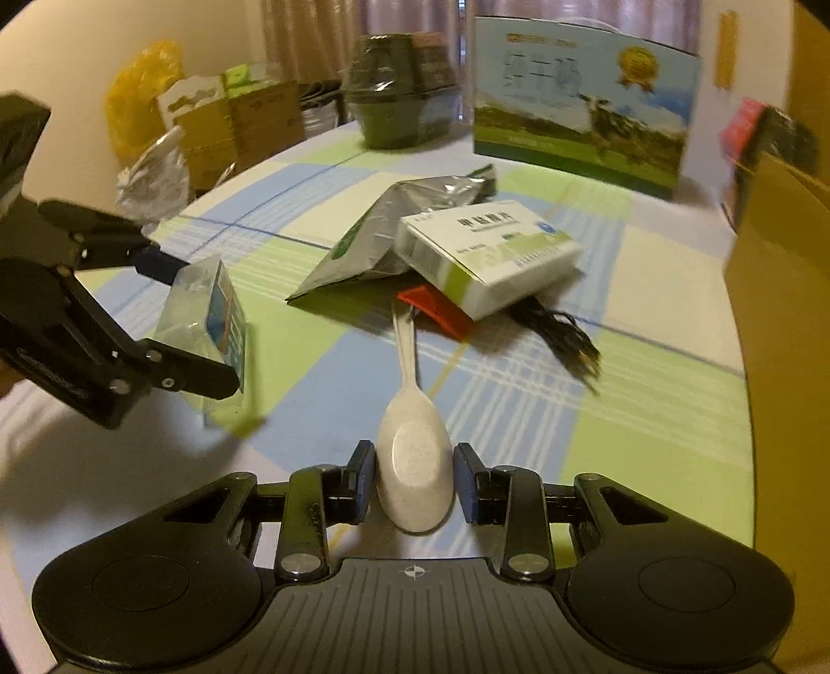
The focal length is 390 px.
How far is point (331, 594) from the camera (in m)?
0.050
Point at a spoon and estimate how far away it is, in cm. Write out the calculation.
Position in the image: (413, 446)
Edge pixels: (379, 424), (441, 419)
Size in the image = sqrt((441 - 379)**2 + (424 - 419)**2) = 62 px
Physical size ~ 2.4 cm
Distance from the camera = focal length * physical size / size in the image = 390 * 2.4 / 62 = 15.1 cm
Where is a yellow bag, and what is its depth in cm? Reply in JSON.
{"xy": [138, 99], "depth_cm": 91.2}
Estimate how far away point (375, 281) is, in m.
0.276
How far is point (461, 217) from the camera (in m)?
0.240
